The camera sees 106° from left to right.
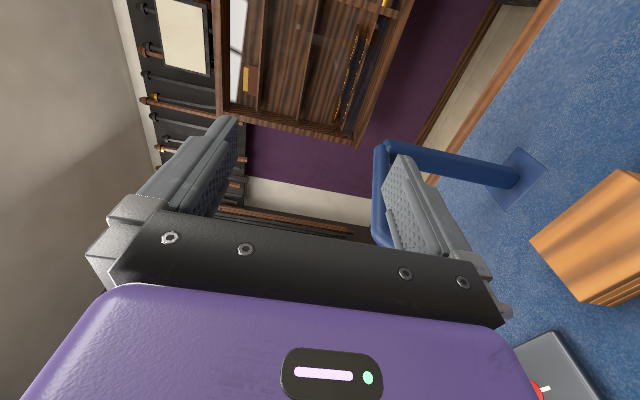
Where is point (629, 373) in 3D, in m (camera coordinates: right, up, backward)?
(0.478, -0.268, -0.376)

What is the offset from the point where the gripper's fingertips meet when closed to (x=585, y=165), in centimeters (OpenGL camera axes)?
(52.7, 4.1, -33.0)

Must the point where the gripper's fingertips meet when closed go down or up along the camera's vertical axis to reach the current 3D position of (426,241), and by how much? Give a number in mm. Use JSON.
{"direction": "down", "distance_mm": 44}

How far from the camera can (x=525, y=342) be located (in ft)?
1.67

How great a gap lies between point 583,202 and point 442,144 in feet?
6.87

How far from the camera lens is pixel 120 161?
7.609 ft

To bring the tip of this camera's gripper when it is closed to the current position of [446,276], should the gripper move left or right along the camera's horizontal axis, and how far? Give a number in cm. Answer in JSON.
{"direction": "right", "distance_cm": 3.8}

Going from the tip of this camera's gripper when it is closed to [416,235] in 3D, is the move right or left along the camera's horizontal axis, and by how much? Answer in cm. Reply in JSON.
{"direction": "right", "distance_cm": 4.6}

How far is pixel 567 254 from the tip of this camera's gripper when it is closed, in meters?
0.52

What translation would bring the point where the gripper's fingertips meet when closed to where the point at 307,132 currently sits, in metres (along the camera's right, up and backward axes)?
(-0.100, 0.525, -1.840)

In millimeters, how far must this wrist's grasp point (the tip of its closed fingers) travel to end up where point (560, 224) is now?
530

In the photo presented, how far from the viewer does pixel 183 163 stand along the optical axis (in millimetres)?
94

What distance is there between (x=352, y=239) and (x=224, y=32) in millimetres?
2457

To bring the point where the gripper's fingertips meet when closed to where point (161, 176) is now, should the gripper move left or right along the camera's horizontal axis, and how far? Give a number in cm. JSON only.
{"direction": "left", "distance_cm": 5.4}

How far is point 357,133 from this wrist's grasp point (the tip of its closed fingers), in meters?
1.94

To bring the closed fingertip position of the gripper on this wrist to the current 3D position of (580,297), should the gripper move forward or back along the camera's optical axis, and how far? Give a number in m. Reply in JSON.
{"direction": "forward", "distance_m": 0.243}

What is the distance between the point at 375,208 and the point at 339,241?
1.349 feet

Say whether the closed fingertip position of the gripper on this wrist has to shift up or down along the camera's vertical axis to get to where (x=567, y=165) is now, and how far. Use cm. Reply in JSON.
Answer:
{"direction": "up", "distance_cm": 4.6}

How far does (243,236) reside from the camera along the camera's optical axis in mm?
64

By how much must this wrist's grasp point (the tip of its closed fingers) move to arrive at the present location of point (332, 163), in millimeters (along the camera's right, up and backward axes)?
(147, 397, -2677)
